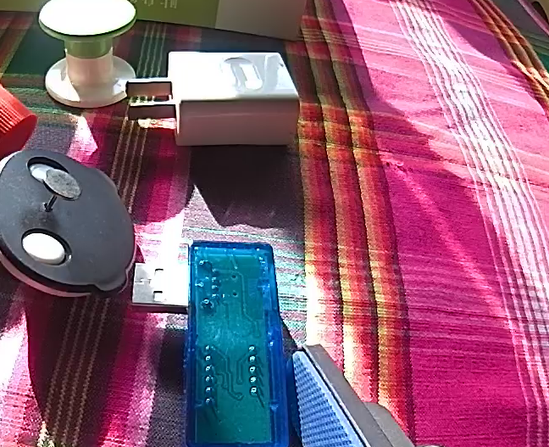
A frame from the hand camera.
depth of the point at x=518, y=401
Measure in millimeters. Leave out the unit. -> 135
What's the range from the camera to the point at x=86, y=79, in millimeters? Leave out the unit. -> 168
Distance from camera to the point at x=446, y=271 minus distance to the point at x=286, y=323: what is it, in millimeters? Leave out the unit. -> 24
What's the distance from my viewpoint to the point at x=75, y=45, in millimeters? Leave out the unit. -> 157
